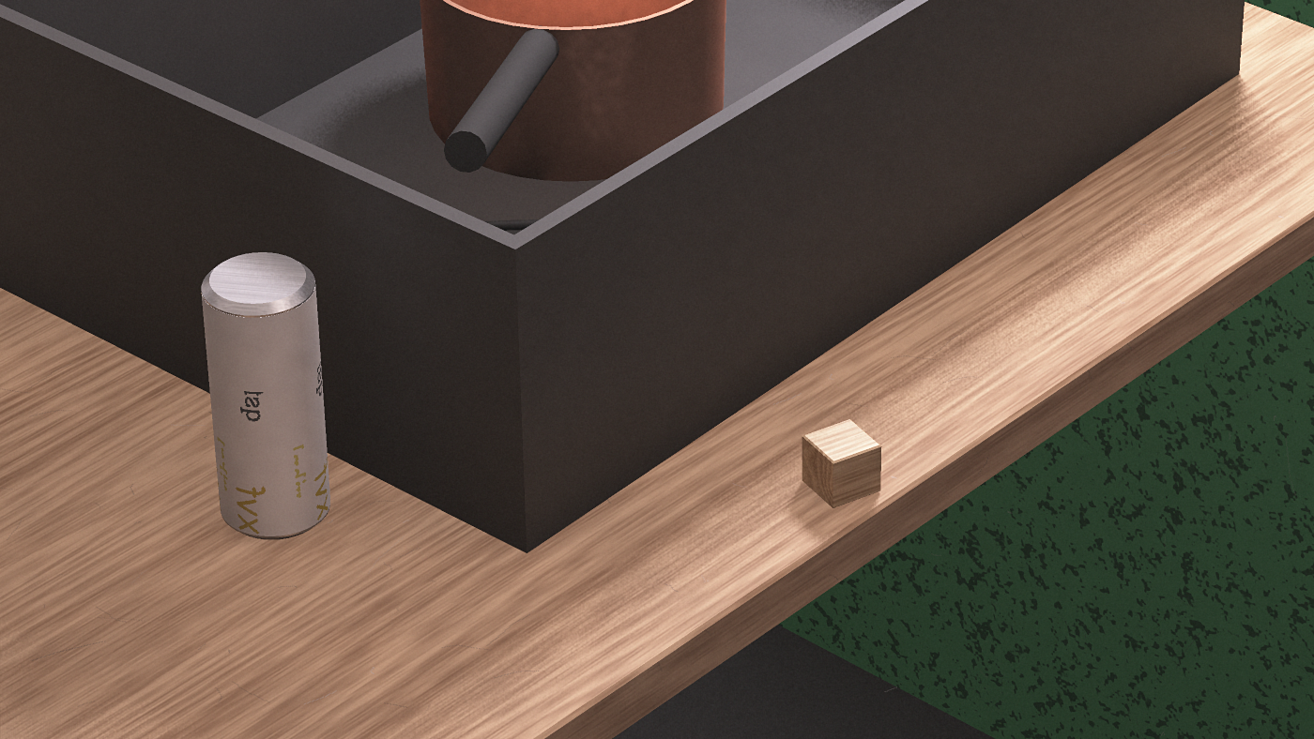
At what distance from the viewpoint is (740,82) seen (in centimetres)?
236.2

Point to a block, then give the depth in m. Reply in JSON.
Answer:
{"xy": [841, 463], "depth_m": 2.006}

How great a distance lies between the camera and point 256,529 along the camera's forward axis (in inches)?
78.57

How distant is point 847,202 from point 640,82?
0.639 ft

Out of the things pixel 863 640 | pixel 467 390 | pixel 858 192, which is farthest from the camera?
pixel 863 640

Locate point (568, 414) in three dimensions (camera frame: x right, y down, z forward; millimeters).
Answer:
(-42, 21, 1977)

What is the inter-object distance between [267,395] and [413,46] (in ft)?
1.61

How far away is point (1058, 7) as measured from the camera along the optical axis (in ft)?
7.18

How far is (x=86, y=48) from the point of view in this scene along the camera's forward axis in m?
2.06

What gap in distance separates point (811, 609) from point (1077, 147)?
0.92 m

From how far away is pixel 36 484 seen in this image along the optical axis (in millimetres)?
2045

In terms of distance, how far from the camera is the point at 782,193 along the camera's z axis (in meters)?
2.05

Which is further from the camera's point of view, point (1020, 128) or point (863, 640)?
point (863, 640)

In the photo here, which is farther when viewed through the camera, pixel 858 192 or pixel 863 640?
pixel 863 640

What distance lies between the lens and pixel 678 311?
6.617 ft

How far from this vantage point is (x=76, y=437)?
2.08m

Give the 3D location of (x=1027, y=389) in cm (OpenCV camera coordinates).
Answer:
(18.6, 1.0, 210.2)

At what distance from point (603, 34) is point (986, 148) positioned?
0.699 ft
